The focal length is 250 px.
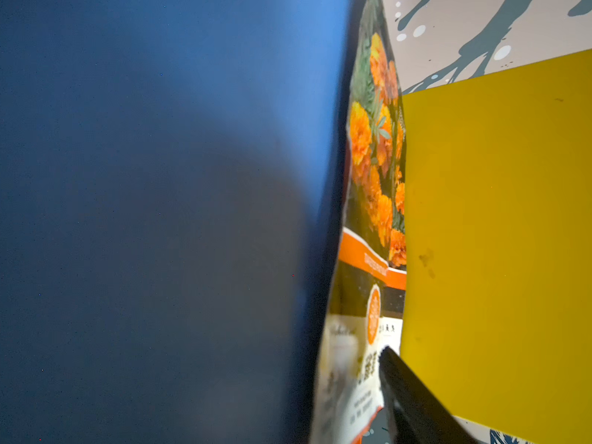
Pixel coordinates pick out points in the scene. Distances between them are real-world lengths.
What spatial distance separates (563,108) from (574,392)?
142 millimetres

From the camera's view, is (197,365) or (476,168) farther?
(476,168)

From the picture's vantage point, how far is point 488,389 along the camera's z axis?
131 mm

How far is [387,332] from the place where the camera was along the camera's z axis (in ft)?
0.429

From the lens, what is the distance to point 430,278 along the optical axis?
158 mm

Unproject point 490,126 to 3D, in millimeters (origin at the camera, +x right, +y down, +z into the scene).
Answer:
(128, -59, 164)

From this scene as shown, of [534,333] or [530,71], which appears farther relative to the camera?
[530,71]

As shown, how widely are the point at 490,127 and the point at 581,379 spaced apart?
0.134 metres

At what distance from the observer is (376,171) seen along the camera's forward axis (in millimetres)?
115

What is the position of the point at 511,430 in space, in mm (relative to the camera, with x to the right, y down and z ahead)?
(104, 94, 123)

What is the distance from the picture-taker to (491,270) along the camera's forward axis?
0.143 meters

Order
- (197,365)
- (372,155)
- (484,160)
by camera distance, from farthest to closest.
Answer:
(484,160) > (372,155) > (197,365)

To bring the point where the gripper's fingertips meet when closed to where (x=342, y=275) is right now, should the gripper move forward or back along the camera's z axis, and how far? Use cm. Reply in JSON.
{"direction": "back", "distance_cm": 1.8}

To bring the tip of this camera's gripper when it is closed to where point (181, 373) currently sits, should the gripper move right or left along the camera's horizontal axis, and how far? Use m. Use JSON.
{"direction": "left", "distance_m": 0.017}

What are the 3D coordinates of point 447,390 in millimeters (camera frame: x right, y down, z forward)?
(83, 86, 139)

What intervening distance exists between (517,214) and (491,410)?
3.88 inches

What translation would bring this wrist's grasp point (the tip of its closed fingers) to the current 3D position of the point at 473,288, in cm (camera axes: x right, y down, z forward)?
(10.3, -1.3, 4.9)

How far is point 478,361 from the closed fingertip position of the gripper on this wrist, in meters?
0.108

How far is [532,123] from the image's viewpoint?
0.501 ft

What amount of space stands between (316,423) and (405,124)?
19.5 cm

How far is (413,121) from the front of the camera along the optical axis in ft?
0.635

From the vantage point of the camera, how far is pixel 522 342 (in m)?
0.129

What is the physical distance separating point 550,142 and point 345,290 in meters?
0.160

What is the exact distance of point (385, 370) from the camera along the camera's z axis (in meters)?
0.089

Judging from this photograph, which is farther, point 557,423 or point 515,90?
point 515,90

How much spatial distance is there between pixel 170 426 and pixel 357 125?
0.307ft

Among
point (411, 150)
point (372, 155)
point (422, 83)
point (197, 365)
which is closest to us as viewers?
point (197, 365)
